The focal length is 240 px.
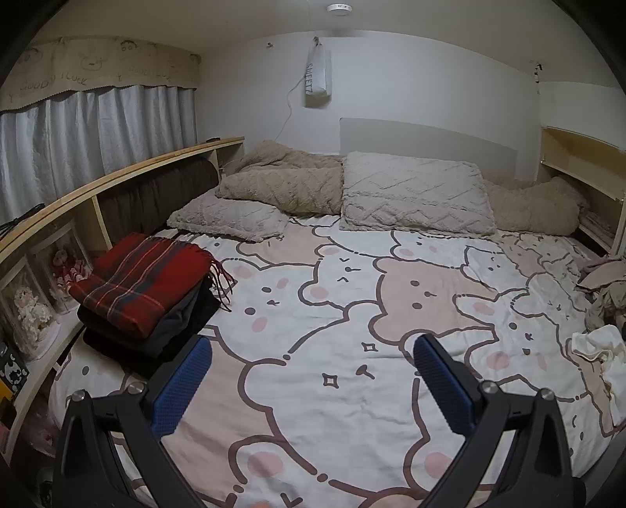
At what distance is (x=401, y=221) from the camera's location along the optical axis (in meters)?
0.842

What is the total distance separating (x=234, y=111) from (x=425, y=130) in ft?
3.678

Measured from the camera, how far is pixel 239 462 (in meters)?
0.225

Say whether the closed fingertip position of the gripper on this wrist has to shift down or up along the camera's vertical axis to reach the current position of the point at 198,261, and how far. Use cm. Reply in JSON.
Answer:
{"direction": "up", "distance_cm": 4.4}

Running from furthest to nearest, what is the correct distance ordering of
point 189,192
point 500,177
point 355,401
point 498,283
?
1. point 500,177
2. point 189,192
3. point 498,283
4. point 355,401

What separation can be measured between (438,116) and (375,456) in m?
1.492

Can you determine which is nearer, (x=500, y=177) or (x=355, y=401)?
(x=355, y=401)

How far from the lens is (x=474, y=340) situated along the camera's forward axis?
395 mm

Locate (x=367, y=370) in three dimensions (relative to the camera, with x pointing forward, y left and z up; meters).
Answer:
(0.373, -0.096, -0.177)

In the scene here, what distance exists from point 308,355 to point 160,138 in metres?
1.239

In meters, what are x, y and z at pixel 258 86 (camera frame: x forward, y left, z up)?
(1.071, 0.298, 1.040)

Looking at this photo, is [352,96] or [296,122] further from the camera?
[296,122]

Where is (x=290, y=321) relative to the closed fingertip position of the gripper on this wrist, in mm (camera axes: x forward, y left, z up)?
(361, 42, -79)

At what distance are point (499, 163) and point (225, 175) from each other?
5.447 ft

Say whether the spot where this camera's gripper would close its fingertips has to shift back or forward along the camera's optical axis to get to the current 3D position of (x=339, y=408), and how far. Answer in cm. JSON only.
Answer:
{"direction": "forward", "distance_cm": 18.4}

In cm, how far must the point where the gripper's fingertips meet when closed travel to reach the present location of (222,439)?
26.9

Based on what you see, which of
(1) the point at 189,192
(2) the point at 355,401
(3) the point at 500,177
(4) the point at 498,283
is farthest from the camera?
(3) the point at 500,177

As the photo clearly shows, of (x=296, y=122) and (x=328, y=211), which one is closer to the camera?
(x=328, y=211)

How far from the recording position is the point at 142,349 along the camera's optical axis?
30.1cm

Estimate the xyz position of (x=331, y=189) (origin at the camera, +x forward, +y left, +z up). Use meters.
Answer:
(0.927, -0.086, 0.310)

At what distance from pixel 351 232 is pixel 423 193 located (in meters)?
0.352

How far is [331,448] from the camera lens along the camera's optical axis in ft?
0.841

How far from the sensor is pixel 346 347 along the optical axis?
424 millimetres

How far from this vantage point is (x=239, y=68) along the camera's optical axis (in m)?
1.009

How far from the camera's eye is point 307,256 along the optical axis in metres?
0.713

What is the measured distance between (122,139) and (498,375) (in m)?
1.442

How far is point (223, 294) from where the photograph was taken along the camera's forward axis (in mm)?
557
